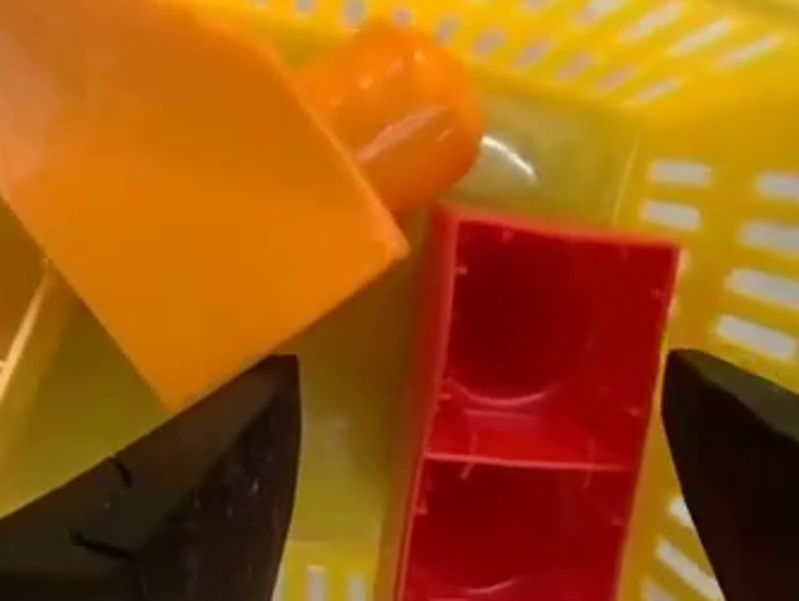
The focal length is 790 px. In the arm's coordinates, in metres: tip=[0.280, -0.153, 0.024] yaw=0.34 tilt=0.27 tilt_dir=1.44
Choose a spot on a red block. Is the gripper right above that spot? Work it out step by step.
Red block: pixel (544, 300)
Where the gripper would land: (492, 385)
Gap right in the image ≈ 0.007 m
Gap up in the image ≈ 0.013 m
Image right, in the arm's axes = (cos(yaw), sin(yaw)) = (cos(0.34), sin(0.34)) = (0.943, 0.333)
Image up, in the arm's axes = (-sin(yaw), cos(yaw)) = (-0.333, 0.943)
Move = gap right × image right + gap up × image up = 0.007 × (0.943, 0.333) + 0.013 × (-0.333, 0.943) = (0.002, 0.015) m
Goal = tip + move = (0.280, -0.153) + (0.002, 0.015) = (0.282, -0.138) m
Length of the move = √(0.002² + 0.015²) = 0.015 m
Lined up (within 0.02 m)? 0.015 < 0.02, so yes
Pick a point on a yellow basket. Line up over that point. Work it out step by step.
Yellow basket: pixel (730, 92)
Where the gripper would land: (492, 385)
Gap right in the image ≈ 0.036 m
Gap up in the image ≈ 0.042 m
Image right, in the arm's axes = (cos(yaw), sin(yaw)) = (cos(0.34), sin(0.34)) = (0.943, 0.333)
Image up, in the arm's axes = (-sin(yaw), cos(yaw)) = (-0.333, 0.943)
Move = gap right × image right + gap up × image up = 0.036 × (0.943, 0.333) + 0.042 × (-0.333, 0.943) = (0.020, 0.052) m
Goal = tip + move = (0.280, -0.153) + (0.020, 0.052) = (0.300, -0.101) m
Length of the move = √(0.020² + 0.052²) = 0.056 m
Already lined up (within 0.02 m)? 0.056 ≥ 0.02, so no
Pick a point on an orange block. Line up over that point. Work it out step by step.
Orange block: pixel (183, 185)
Where the gripper would land: (492, 385)
Gap right in the image ≈ -0.042 m
Gap up in the image ≈ 0.029 m
Image right, in the arm's axes = (cos(yaw), sin(yaw)) = (cos(0.34), sin(0.34)) = (0.943, 0.333)
Image up, in the arm's axes = (-sin(yaw), cos(yaw)) = (-0.333, 0.943)
Move = gap right × image right + gap up × image up = -0.042 × (0.943, 0.333) + 0.029 × (-0.333, 0.943) = (-0.049, 0.013) m
Goal = tip + move = (0.280, -0.153) + (-0.049, 0.013) = (0.231, -0.140) m
Length of the move = √((-0.049)² + 0.013²) = 0.051 m
Already lined up (within 0.02 m)? 0.051 ≥ 0.02, so no
